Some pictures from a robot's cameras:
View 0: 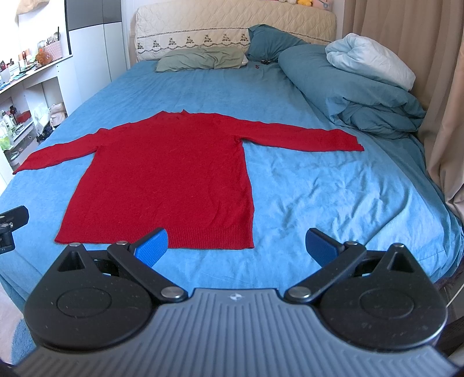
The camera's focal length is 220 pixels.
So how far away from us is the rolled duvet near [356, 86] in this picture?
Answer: 68.0 centimetres
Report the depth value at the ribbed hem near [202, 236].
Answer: 39.0 centimetres
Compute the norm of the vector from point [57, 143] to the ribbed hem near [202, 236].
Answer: 74.2 centimetres
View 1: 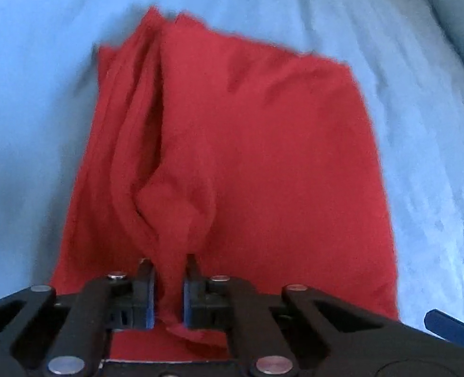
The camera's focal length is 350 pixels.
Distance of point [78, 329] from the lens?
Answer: 6.9 centimetres
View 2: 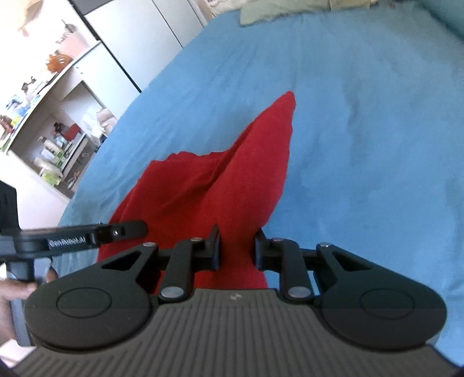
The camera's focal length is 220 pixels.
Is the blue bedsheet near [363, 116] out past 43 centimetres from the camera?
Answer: nope
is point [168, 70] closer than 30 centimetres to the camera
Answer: nope
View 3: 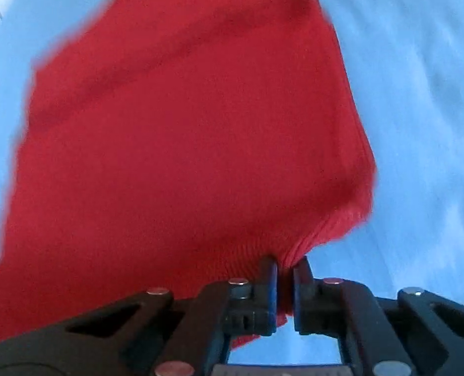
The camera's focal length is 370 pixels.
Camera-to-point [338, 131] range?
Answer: 26.9 centimetres
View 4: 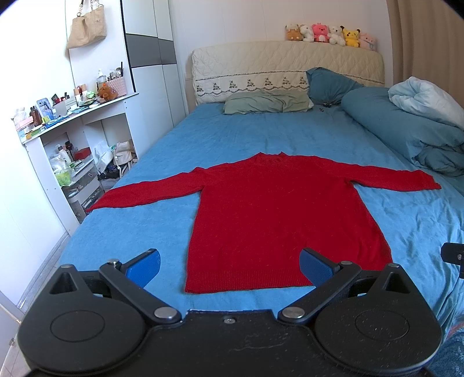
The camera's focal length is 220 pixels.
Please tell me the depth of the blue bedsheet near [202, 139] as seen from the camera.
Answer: 103.1 centimetres
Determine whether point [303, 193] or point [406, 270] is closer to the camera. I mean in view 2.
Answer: point [406, 270]
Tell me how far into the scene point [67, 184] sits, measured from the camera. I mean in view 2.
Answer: 86.4 centimetres
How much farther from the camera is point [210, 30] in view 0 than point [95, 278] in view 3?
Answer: 113.8 centimetres
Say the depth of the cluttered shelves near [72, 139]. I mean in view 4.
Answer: 109.7 centimetres
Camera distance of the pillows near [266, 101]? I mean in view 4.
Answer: 138.2 centimetres
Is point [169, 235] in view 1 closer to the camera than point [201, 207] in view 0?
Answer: yep
